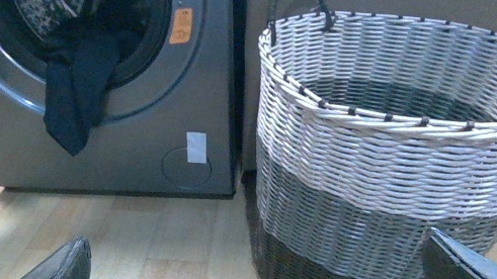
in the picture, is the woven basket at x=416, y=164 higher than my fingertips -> Yes.
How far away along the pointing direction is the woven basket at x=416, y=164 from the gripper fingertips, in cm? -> 30.1 cm.
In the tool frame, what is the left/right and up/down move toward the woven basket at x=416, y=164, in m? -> Right 0.215 m, down 0.164 m.
